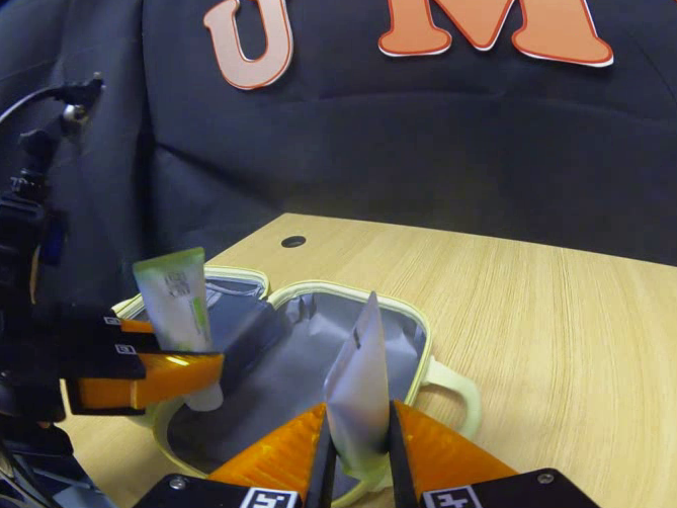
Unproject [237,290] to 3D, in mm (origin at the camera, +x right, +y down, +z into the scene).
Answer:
(-134, 53, 428)

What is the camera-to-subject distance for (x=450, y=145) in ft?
1.695

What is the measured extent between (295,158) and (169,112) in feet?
1.385

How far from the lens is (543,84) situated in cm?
36.3

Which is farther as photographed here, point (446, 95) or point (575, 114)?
point (446, 95)

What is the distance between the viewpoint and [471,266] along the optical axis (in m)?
0.512

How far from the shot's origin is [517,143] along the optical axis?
1.484 feet

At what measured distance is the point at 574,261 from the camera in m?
0.471

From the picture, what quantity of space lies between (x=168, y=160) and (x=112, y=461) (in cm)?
86.8

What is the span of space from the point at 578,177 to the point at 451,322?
1.137ft

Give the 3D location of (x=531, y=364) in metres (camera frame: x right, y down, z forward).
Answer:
(0.221, 0.138, 0.316)

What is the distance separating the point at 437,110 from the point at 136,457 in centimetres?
68.7

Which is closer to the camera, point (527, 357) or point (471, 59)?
point (527, 357)

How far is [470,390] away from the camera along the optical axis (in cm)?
29.2

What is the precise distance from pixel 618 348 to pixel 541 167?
0.336 meters

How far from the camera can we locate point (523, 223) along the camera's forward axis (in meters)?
0.543

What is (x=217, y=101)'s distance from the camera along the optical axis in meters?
0.665

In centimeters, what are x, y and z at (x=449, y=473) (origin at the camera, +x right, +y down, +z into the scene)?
(3.5, 7.6, 7.8)

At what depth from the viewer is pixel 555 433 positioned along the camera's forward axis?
229 millimetres

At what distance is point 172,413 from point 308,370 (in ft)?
0.514

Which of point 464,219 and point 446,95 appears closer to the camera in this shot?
point 446,95

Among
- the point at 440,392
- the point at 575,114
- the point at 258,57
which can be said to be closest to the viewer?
the point at 440,392

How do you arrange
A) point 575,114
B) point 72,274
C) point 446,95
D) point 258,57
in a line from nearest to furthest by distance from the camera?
point 575,114 < point 446,95 < point 258,57 < point 72,274
